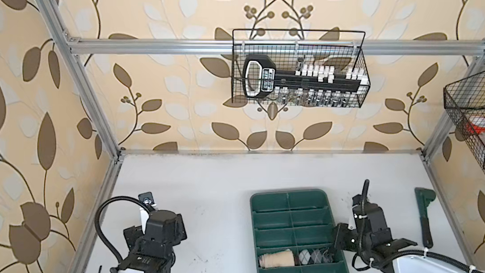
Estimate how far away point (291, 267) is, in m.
0.875
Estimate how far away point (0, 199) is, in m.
0.720
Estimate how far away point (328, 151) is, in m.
1.237
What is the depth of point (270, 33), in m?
0.922
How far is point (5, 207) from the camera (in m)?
0.730
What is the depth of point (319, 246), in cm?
90.7
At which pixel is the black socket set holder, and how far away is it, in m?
(261, 77), 0.849 m
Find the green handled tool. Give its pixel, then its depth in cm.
(423, 196), 108.1 cm
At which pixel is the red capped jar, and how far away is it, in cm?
(478, 124), 82.0 cm
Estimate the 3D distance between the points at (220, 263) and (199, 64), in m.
0.596
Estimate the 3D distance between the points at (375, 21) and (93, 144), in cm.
97.0
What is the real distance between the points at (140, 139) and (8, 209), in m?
0.552
